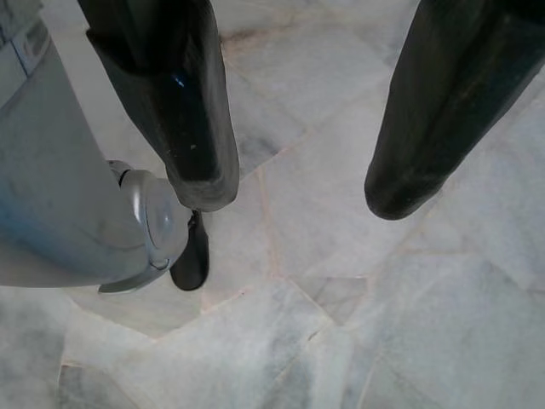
Say the depth of the spot at column 173, row 314. I need it in mm. Return JSON.
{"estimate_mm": 590}
Say the depth of the spot at column 42, row 335. I need it in mm. Return JSON.
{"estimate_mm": 571}
Say the depth of the spot at column 523, row 325. I need it in mm. Return JSON.
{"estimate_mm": 645}
